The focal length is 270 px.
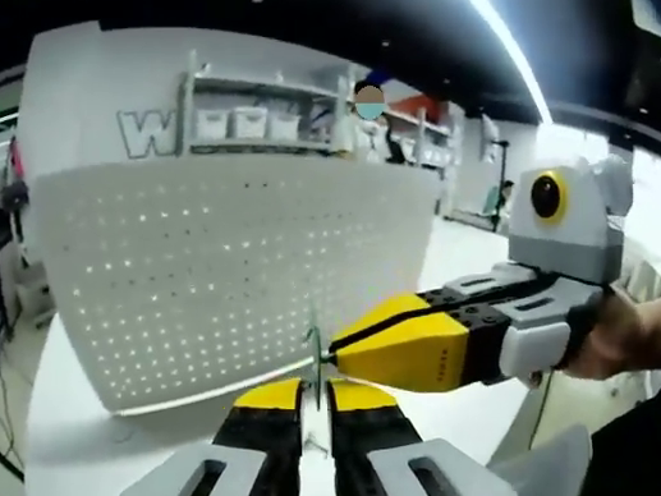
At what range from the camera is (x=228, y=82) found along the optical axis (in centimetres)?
190.1

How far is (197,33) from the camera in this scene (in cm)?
191.3

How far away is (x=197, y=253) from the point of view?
0.304 metres

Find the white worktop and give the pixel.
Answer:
(69, 450)

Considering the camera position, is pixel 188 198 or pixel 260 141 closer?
pixel 188 198

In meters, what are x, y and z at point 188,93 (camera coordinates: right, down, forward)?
(-1.065, -1.196, 1.634)

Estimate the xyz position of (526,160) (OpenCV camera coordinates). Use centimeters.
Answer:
(374.9, -165.3, 398.4)

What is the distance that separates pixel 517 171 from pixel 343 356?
5613 millimetres

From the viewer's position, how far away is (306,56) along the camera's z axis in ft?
9.029

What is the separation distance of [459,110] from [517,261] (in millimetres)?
5432

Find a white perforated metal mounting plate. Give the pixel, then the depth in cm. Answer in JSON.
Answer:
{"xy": [230, 278], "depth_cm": 34.2}

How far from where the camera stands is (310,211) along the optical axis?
1.275 ft

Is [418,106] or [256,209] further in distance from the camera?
[418,106]

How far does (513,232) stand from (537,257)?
26mm

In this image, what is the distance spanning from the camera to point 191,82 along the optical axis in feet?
5.306

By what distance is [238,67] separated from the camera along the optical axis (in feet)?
7.683

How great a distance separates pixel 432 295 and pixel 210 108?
2.817m

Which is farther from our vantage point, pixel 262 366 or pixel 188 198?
pixel 262 366

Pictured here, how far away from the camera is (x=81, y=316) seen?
0.718 ft
